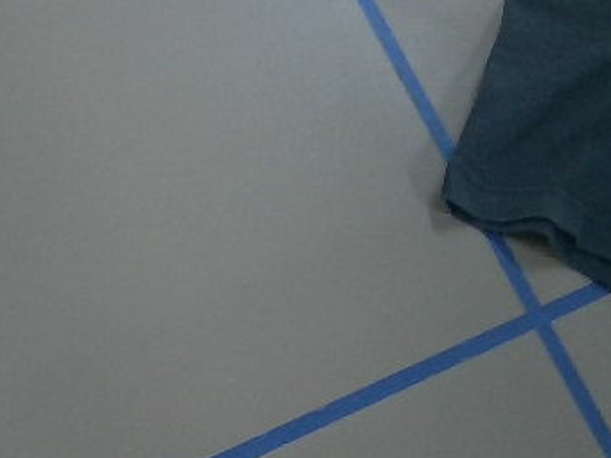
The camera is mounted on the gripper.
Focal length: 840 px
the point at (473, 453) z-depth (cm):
44.2
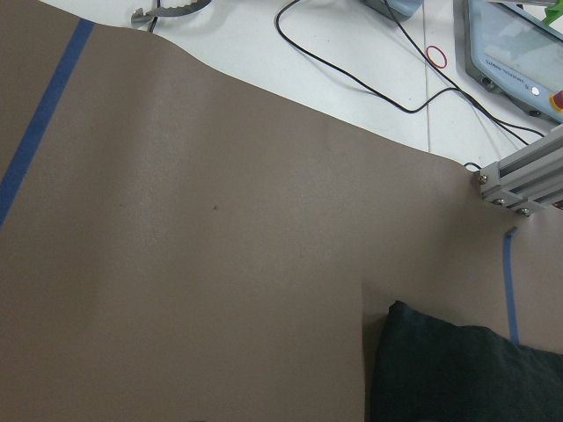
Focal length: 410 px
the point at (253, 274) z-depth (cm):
27.8
